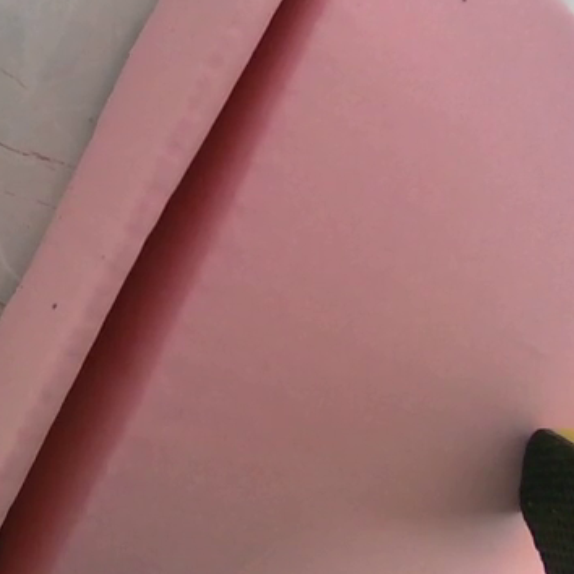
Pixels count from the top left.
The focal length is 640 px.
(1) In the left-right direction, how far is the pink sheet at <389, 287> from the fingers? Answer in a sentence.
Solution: The left/right displacement of the pink sheet at <389, 287> relative to the tool tip is 2.4 centimeters right.
